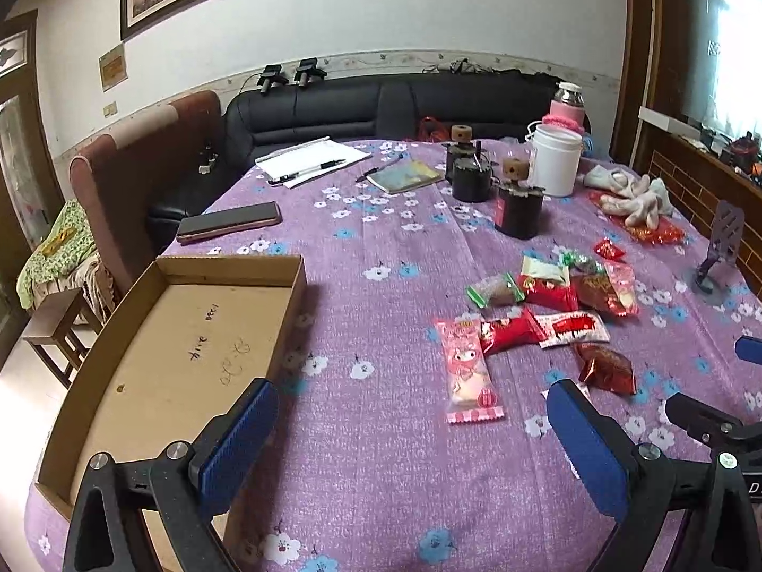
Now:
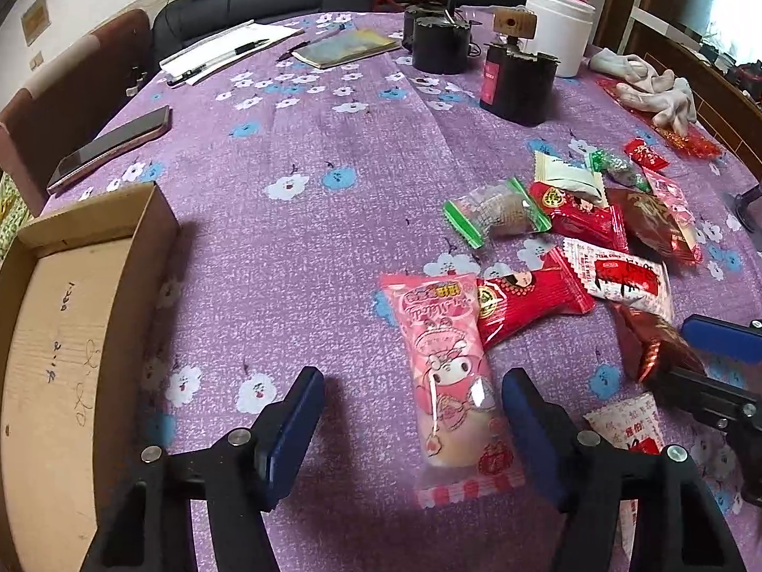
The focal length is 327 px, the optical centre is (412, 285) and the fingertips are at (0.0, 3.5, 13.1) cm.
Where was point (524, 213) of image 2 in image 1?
[510, 291]
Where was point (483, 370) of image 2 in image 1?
[481, 357]
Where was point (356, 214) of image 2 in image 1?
[418, 291]
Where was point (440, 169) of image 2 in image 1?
[466, 268]
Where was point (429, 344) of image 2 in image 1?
[455, 344]
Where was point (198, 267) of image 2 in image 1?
[324, 309]
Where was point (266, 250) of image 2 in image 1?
[367, 304]
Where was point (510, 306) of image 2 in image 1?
[497, 334]
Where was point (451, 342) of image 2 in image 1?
[466, 344]
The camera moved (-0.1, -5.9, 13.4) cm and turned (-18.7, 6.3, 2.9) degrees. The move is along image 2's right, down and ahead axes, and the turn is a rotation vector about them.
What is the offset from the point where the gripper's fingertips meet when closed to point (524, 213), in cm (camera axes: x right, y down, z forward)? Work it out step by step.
In image 1: (510, 291)
Lens distortion: small
Corrected for the turn = (510, 291) rotated by (18.7, -6.3, -2.9) degrees = (473, 178)
Disparity in x = 473 - 524 = -51 px
Pixels from centre = 473 - 412 = 61 px
Depth = (focal length * move right - pixels from centre * move ahead) / disparity = (327 * (-0.1) - 61 * 13.4) / (-51) = (-32.7 - 817.4) / (-51) = -850.1 / (-51) = 16.7 cm
Right of the camera: about 6.1 cm
Down from the camera: about -3.9 cm
Offset = (right, down, depth) - fingertips = (6.1, -3.9, 16.7) - (0.0, 3.5, 13.1) = (6.1, -7.4, 3.6) cm
Between the fingers? no
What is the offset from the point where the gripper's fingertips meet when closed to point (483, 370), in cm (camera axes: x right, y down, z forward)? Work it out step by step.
In image 1: (481, 357)
Lens distortion: small
Corrected for the turn = (481, 357) rotated by (18.7, -6.3, -2.9) degrees = (444, 246)
Disparity in y = 246 - 370 = -124 px
Pixels from centre = 246 - 285 = -39 px
Depth = (focal length * move down - pixels from centre * move ahead) / disparity = (327 * (-5.9) - (-39) * 13.4) / (-124) = (-1929.3 - (-522.6)) / (-124) = -1406.7 / (-124) = 11.3 cm
Right of the camera: about 2.6 cm
Down from the camera: about 3.1 cm
Offset = (right, down, depth) - fingertips = (2.6, 3.1, 11.3) - (0.0, 3.5, 13.1) = (2.6, -0.4, -1.8) cm
Between the fingers? maybe
